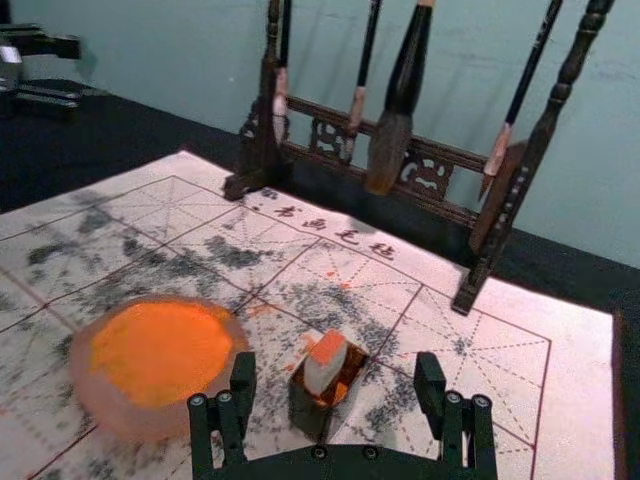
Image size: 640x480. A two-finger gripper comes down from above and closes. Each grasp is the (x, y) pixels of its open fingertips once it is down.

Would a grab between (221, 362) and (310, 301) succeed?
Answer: No

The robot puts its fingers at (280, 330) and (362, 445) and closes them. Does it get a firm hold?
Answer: Yes

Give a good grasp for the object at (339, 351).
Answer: [[268, 353], [377, 390]]

